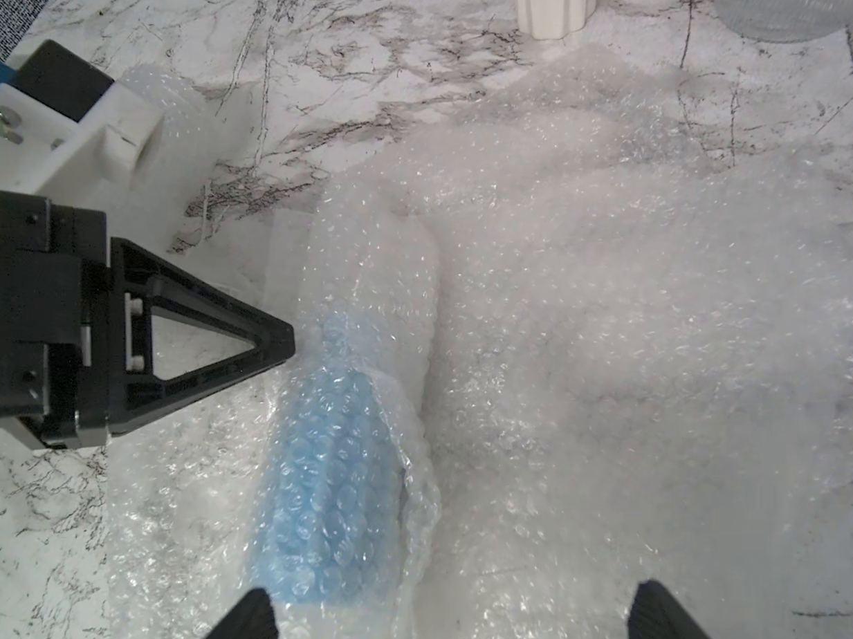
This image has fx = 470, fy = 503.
> What's the forward offset of the blue vase at (328, 472) from the fingertips along the tool axis? In millimetres, please.
97
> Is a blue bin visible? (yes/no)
no
> Measured only along the gripper's pointing direction, how far away from the fingertips is the bubble wrap at (616, 357)? In millimetres, please.
168
